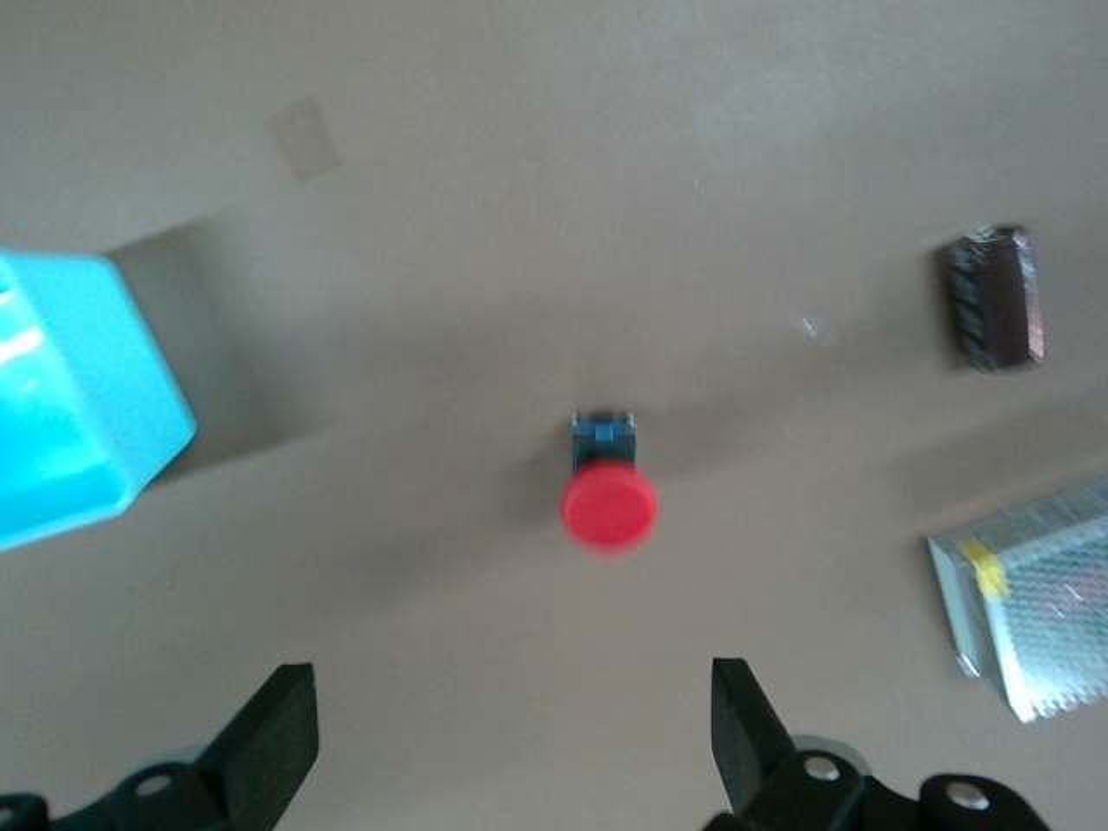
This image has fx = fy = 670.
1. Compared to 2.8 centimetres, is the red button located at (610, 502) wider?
yes
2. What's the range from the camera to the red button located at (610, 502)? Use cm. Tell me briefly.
The red button located at (610, 502) appears at a camera distance of 27.0 centimetres.
